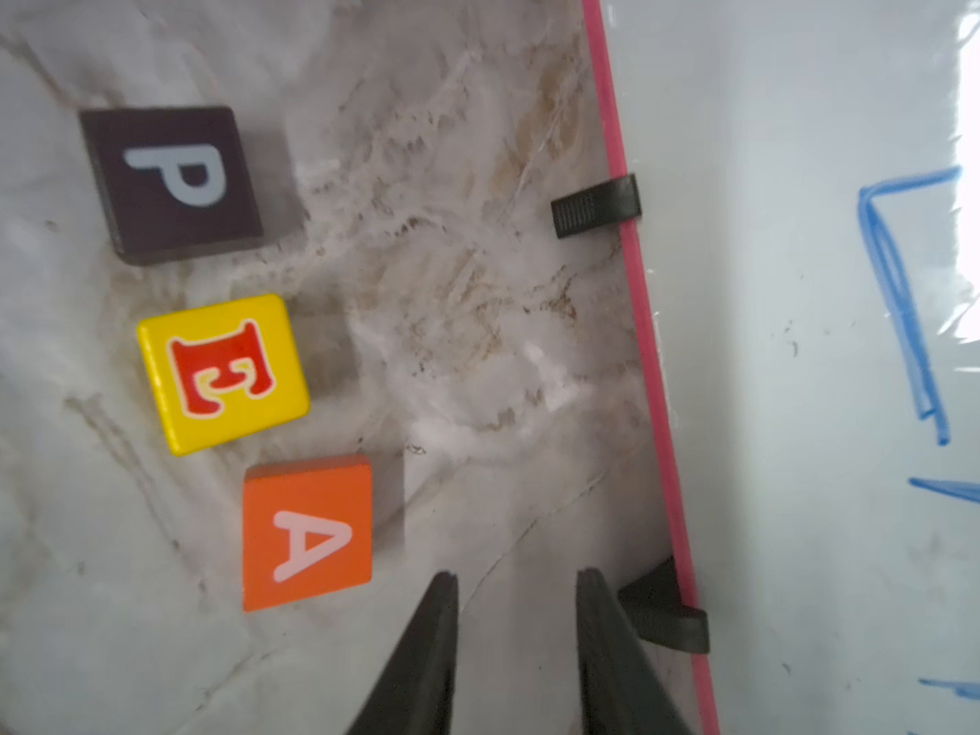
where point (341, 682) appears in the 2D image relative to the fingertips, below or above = below
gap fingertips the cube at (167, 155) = 12.1 cm
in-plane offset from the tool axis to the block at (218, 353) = 6.9 cm to the left, 3.6 cm up
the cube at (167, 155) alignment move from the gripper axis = 8.2 cm to the left, 7.4 cm up
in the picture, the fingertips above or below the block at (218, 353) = below
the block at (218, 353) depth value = 10.6 cm
